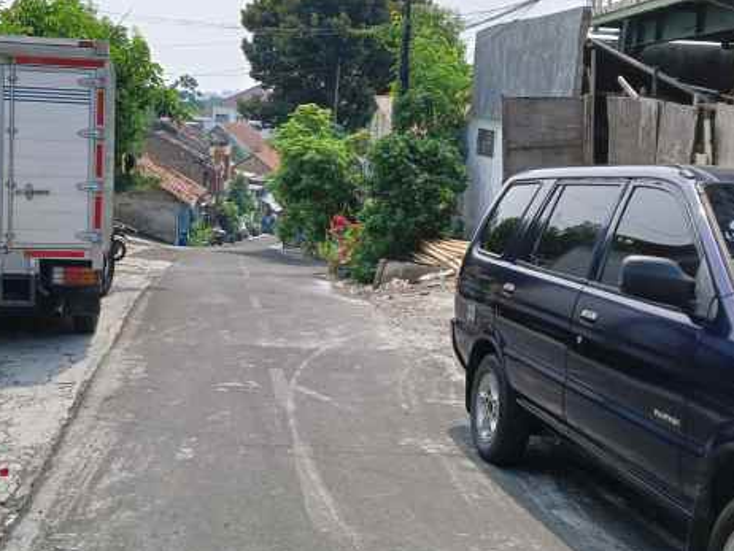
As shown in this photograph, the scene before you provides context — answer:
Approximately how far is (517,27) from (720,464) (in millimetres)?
17477

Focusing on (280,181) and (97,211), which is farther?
(280,181)

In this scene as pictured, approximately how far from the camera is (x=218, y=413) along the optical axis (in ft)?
26.6

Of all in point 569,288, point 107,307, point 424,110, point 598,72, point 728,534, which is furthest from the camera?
point 424,110

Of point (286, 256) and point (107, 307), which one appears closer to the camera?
point (107, 307)

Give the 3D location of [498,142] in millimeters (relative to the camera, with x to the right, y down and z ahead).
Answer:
(2711, -2768, 21223)

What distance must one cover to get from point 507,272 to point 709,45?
1528 cm

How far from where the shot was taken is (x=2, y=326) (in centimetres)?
1146

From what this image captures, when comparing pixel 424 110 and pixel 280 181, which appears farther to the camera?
pixel 280 181

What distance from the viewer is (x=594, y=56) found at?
16.3 m

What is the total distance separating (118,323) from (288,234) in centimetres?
2218

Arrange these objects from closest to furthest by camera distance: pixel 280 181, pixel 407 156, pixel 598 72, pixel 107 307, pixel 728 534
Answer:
1. pixel 728 534
2. pixel 107 307
3. pixel 598 72
4. pixel 407 156
5. pixel 280 181

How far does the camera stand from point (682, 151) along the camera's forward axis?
12153mm

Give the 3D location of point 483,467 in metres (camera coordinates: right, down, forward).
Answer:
(0.77, 1.27, 6.86)

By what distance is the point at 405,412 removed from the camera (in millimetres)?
8486

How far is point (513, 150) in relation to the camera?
15439mm

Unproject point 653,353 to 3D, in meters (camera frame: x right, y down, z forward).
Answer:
(1.31, 0.35, 4.75)

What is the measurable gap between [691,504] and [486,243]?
3139 millimetres

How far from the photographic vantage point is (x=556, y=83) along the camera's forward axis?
1776cm

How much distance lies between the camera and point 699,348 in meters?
4.42

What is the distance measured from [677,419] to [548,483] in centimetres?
212

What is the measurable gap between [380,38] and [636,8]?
25.5 metres

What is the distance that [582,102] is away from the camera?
15.4 m
